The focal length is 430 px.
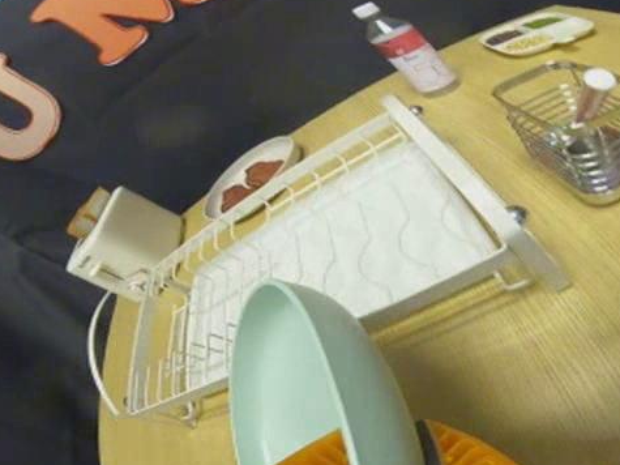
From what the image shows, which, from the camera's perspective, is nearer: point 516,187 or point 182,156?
point 516,187

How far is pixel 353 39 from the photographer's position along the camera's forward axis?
2.157 ft

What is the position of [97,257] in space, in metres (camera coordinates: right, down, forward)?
(-0.334, 0.036, 0.611)

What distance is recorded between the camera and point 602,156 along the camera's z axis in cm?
23.9

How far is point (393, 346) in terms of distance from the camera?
11.82 inches

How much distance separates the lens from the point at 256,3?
0.607m

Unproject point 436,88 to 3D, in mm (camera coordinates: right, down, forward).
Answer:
(156, -220, 514)

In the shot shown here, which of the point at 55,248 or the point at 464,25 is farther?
the point at 55,248

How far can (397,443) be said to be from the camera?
96 millimetres

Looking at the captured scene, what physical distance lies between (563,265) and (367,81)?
579 mm

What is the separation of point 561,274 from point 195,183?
76.8 centimetres

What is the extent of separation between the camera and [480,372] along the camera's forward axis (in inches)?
9.28

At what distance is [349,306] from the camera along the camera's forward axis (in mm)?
356

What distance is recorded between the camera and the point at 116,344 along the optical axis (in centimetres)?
74.3

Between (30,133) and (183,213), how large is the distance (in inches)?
16.36

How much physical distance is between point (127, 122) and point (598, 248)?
79.5 centimetres

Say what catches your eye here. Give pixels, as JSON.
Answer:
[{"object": "pale green plate", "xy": [316, 393]}]

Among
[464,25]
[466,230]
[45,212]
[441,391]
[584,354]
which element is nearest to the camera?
[584,354]
